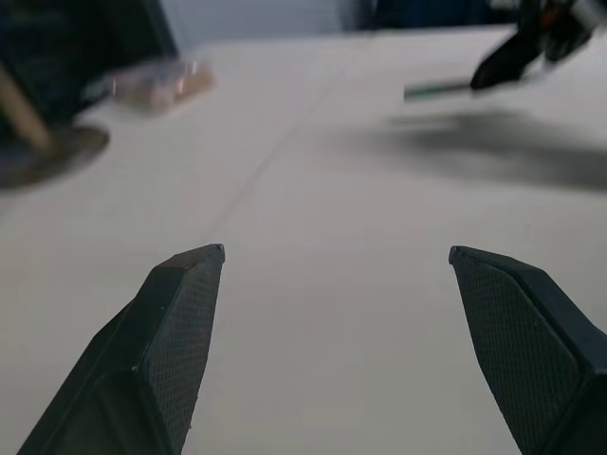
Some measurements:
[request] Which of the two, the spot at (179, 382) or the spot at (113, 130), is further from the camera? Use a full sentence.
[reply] Of the two, the spot at (179, 382) and the spot at (113, 130), the farther is the spot at (113, 130).
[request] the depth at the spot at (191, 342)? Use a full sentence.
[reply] The camera is separated from the spot at (191, 342) by 76 mm.
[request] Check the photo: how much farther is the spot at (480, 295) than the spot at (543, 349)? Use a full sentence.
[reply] In this image, the spot at (480, 295) is behind the spot at (543, 349) by roughly 22 mm.
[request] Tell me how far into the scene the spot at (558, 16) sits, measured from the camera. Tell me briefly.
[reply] The spot at (558, 16) is at a depth of 299 mm.
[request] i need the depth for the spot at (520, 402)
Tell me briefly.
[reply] The spot at (520, 402) sits 71 mm from the camera.
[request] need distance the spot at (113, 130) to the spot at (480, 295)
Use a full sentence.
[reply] The vector from the spot at (113, 130) to the spot at (480, 295) has a length of 616 mm.
